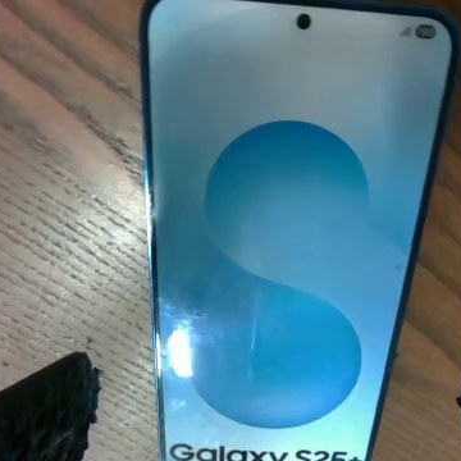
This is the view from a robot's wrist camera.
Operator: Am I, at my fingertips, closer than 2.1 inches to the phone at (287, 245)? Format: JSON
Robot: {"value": true}
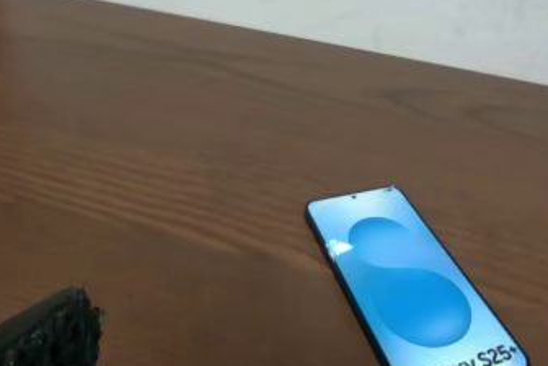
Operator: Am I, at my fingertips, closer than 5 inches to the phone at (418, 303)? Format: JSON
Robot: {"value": false}
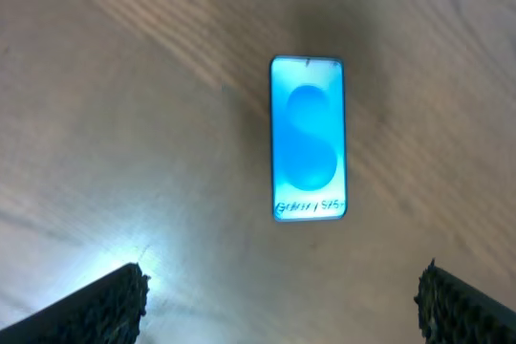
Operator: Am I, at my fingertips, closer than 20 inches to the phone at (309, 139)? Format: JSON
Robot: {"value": true}
